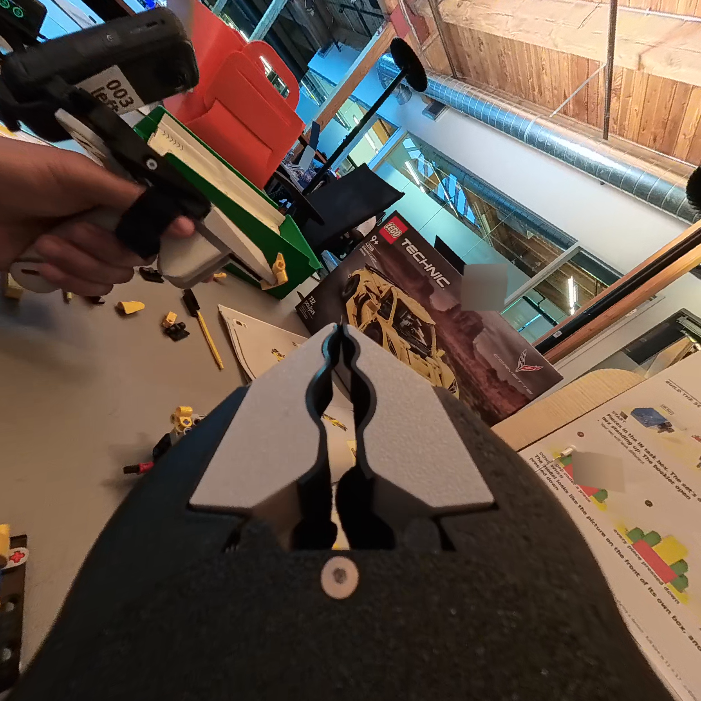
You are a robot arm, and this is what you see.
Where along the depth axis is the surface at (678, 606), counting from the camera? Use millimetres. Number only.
291
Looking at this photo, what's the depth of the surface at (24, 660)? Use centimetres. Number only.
12.2
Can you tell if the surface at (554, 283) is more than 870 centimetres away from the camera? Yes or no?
No.
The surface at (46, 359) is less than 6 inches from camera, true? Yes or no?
No.
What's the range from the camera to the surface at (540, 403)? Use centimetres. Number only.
41.8
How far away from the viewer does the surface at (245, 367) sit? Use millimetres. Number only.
361
